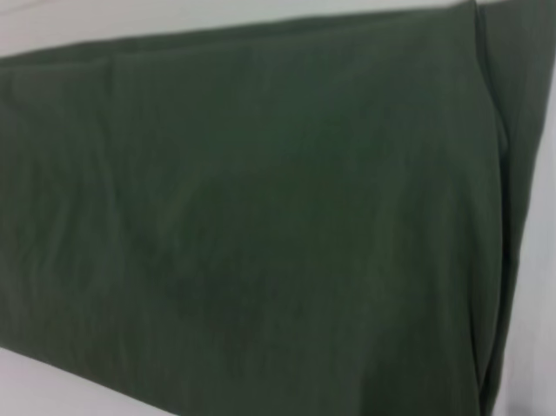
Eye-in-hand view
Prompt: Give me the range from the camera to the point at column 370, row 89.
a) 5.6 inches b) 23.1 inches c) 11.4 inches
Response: c

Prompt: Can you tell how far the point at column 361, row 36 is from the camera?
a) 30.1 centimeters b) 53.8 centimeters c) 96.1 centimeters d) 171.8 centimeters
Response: a

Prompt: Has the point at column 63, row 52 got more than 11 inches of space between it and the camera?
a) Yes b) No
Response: a

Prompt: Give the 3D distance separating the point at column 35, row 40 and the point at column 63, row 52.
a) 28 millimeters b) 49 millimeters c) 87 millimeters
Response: b

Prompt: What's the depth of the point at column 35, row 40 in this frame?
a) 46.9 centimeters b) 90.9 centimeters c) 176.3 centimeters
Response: a

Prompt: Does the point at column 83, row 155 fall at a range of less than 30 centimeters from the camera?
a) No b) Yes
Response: a

